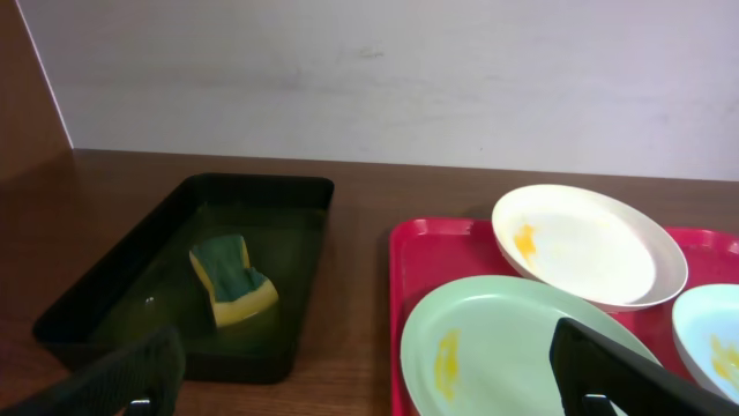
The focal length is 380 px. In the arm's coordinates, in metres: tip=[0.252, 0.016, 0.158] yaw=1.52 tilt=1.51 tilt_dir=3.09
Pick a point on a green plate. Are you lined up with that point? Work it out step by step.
Green plate: pixel (508, 347)
Going straight down, the gripper lands: below the image
Gap right in the image ≈ 0.118 m
Gap up in the image ≈ 0.141 m
Image right, in the arm's axes = (cos(yaw), sin(yaw)) = (cos(1.52), sin(1.52)) = (0.051, 0.999)
Image up, in the arm's axes = (-sin(yaw), cos(yaw)) = (-0.999, 0.051)
Move = gap right * image right + gap up * image up = 0.118 * (0.051, 0.999) + 0.141 * (-0.999, 0.051) = (-0.135, 0.125) m
Target = tip + move = (0.252, 0.016) + (-0.135, 0.125) = (0.117, 0.141) m
Length of the move = sqrt((-0.135)^2 + 0.125^2) = 0.184 m
Lined up (within 0.02 m)? 0.184 >= 0.02, so no
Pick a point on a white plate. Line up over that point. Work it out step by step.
White plate: pixel (583, 244)
Going straight down, the gripper lands: below the image
Gap right in the image ≈ 0.243 m
Gap up in the image ≈ 0.276 m
Image right, in the arm's axes = (cos(yaw), sin(yaw)) = (cos(1.52), sin(1.52)) = (0.051, 0.999)
Image up, in the arm's axes = (-sin(yaw), cos(yaw)) = (-0.999, 0.051)
Move = gap right * image right + gap up * image up = 0.243 * (0.051, 0.999) + 0.276 * (-0.999, 0.051) = (-0.263, 0.257) m
Target = tip + move = (0.252, 0.016) + (-0.263, 0.257) = (-0.011, 0.273) m
Length of the move = sqrt((-0.263)^2 + 0.257^2) = 0.368 m
Lined up before the move (within 0.02 m)? 0.368 >= 0.02, so no
